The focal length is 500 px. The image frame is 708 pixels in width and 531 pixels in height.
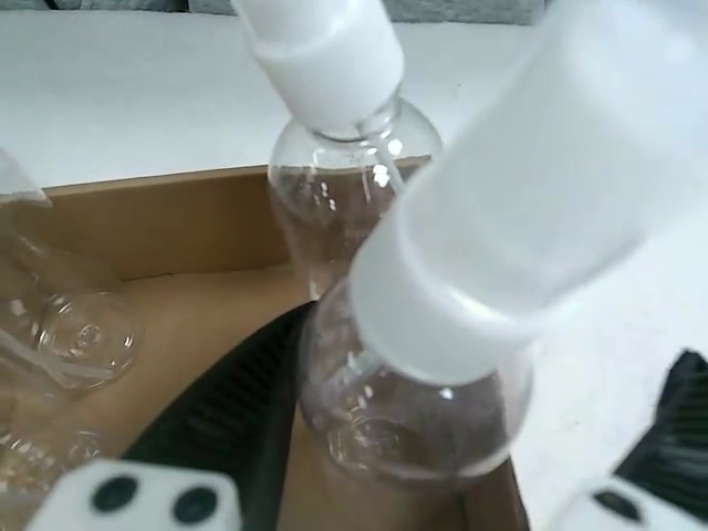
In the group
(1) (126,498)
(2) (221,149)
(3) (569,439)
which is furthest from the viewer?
(2) (221,149)

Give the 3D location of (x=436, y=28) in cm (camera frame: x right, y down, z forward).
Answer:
(4.3, -14.7, 31.0)

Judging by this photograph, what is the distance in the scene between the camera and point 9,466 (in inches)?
6.41

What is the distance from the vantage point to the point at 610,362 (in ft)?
0.602

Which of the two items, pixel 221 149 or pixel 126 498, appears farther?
pixel 221 149

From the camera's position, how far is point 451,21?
29.7 centimetres

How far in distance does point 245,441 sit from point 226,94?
0.240 m

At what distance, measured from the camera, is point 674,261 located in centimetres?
20.8

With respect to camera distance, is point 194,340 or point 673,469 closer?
point 673,469

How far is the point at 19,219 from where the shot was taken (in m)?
0.168

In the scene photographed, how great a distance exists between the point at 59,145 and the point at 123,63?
7.3cm

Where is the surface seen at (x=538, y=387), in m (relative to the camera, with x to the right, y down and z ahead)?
(0.061, 0.043, 0.179)

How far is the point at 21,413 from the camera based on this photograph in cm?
17.3

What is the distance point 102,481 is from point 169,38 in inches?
12.38

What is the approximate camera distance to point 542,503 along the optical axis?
0.157 m

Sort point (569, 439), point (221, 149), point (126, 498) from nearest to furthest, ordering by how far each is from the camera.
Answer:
point (126, 498)
point (569, 439)
point (221, 149)

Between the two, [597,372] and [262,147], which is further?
[262,147]

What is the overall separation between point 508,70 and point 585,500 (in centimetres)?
26.3

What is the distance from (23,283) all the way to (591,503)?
197mm

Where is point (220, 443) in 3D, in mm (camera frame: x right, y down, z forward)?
(-25, 30, 85)

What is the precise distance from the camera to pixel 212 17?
1.077 feet

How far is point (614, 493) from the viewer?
74mm

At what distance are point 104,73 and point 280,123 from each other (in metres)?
0.121
